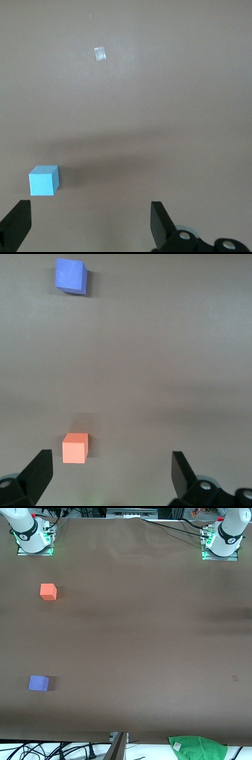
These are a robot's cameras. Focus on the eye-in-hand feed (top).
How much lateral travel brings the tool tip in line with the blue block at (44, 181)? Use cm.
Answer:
14.2 centimetres to the left or so.
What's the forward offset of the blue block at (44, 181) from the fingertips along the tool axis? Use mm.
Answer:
Roughly 339 millimetres ahead of the tips.
